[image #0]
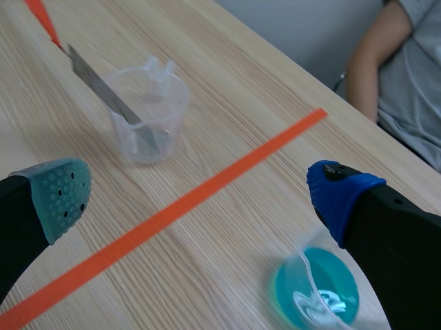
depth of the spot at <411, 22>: 64.8 centimetres
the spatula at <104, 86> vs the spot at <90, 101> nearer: The spatula at <104, 86>
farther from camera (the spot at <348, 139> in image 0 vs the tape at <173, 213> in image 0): The spot at <348, 139> in image 0
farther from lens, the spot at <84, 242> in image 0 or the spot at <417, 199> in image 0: The spot at <417, 199> in image 0
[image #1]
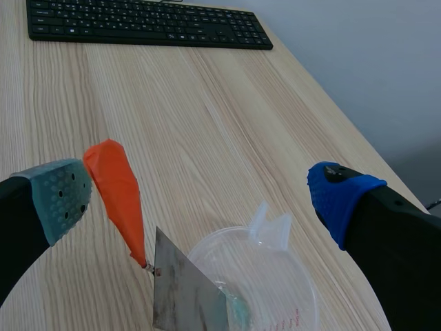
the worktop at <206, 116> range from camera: 38.0 centimetres
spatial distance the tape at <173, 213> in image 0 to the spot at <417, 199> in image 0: 35.8 centimetres
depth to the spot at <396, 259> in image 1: 7.2 centimetres
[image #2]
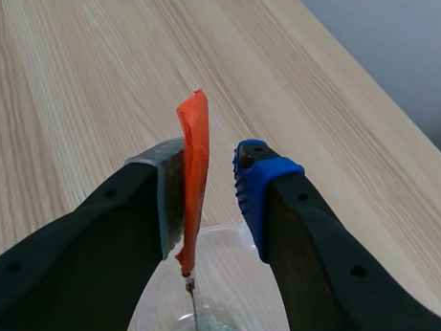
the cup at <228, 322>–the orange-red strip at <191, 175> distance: 17.8 centimetres
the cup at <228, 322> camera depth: 25.9 centimetres
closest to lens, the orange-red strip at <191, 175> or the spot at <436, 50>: The orange-red strip at <191, 175>
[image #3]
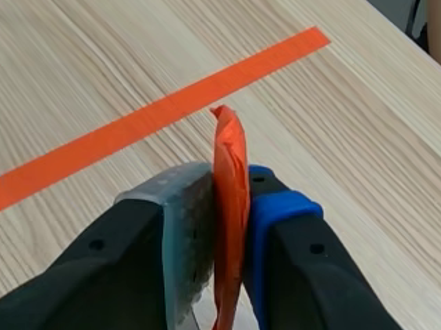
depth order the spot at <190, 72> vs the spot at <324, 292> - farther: The spot at <190, 72>
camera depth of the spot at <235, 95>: 36.8 centimetres
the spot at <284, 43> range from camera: 40.1 centimetres
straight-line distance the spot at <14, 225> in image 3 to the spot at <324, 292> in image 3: 25.4 centimetres
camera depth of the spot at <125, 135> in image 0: 28.9 centimetres
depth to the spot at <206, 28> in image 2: 44.8 centimetres
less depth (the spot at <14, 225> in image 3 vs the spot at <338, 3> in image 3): The spot at <14, 225> in image 3
